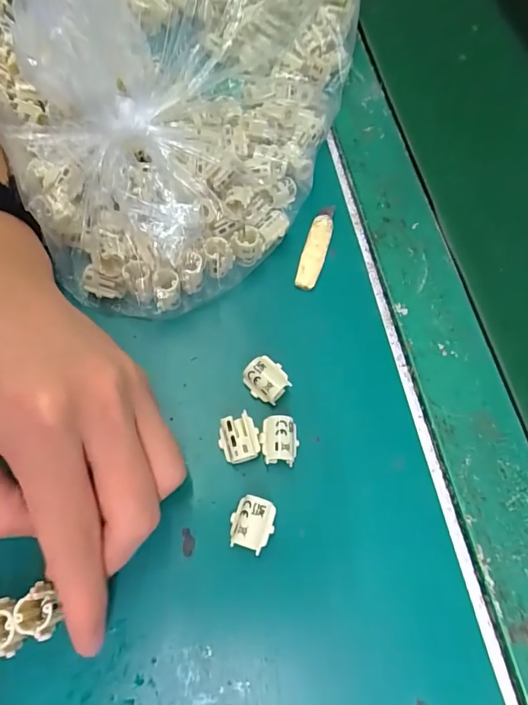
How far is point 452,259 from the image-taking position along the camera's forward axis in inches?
10.86

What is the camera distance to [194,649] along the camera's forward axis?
0.628 feet

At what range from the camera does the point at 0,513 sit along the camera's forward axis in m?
0.173

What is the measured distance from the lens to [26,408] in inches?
5.94

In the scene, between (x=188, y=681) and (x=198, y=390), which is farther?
(x=198, y=390)

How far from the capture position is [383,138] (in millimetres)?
312

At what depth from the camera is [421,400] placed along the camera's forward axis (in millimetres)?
240

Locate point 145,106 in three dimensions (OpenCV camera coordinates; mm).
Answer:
(-55, -115, 207)

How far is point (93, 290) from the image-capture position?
24.3 centimetres

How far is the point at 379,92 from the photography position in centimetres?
32.9

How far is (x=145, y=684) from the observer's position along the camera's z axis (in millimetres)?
182

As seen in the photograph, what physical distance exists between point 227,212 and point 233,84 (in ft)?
0.411

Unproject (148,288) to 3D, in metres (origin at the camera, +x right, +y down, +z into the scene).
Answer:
(-0.062, -0.035, 0.237)

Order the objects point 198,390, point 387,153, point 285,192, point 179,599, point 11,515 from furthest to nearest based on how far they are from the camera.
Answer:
point 387,153 > point 285,192 > point 198,390 > point 179,599 > point 11,515

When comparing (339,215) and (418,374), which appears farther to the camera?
(339,215)

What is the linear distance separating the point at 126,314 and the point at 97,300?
1.7 cm

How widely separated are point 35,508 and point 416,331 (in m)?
0.206

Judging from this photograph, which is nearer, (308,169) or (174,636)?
(174,636)

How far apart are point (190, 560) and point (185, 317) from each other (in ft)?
0.412

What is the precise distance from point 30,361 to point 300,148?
8.31 inches

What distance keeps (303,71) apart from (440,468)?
27.8cm

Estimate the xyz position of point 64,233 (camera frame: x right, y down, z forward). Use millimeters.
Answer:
(-112, -67, 247)

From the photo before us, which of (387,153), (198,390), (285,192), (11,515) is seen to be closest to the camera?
(11,515)
